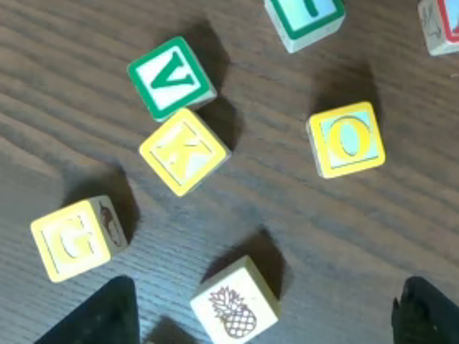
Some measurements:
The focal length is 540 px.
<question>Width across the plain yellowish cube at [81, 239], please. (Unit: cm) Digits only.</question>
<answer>3.8</answer>
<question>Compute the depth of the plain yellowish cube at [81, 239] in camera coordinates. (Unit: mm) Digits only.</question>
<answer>244</answer>
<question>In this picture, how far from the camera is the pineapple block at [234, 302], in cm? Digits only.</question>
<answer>24.0</answer>
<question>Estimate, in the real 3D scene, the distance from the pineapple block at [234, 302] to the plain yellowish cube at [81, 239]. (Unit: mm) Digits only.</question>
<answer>75</answer>
